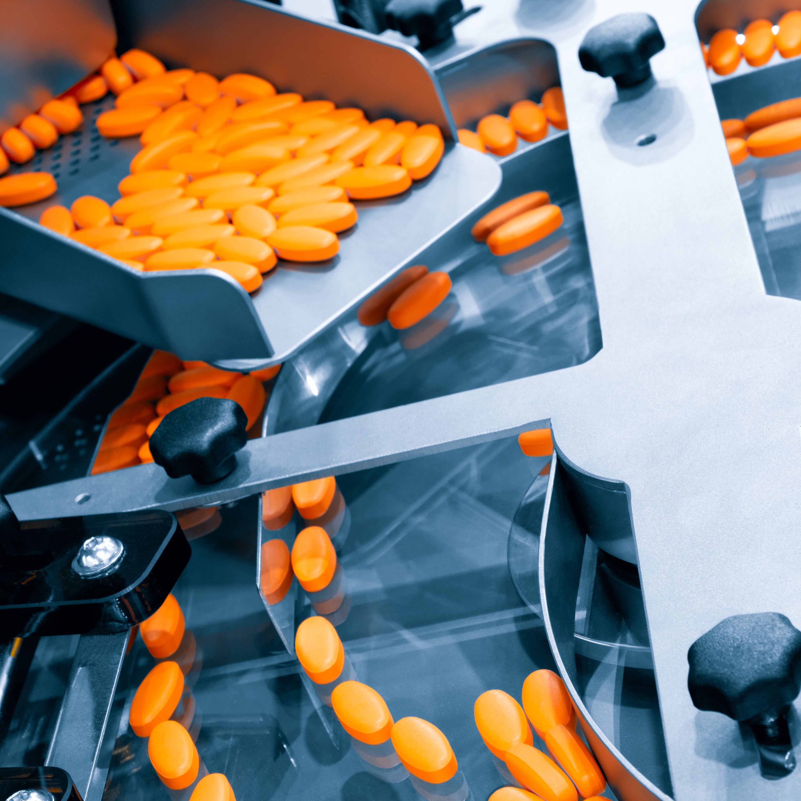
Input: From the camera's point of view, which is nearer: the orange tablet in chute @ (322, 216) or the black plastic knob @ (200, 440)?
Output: black plastic knob
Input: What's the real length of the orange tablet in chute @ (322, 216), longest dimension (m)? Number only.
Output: 0.019
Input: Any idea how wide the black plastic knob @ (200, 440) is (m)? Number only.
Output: 0.021
